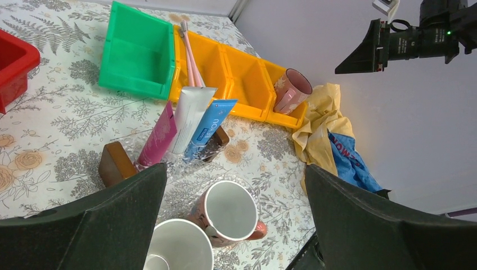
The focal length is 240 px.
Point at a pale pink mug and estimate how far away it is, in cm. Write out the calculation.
Pixel: (293, 89)
Edges: (277, 81), (299, 104)
Span in pixels = sqrt((299 - 277)**2 + (104 - 81)**2) = 32 px
Real span ~ 7.8 cm
Distance = focal length * real span / span in pixels = 240 * 7.8 / 32 = 58.5 cm
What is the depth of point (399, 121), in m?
0.693
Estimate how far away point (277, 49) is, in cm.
86.5
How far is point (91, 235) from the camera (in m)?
0.075
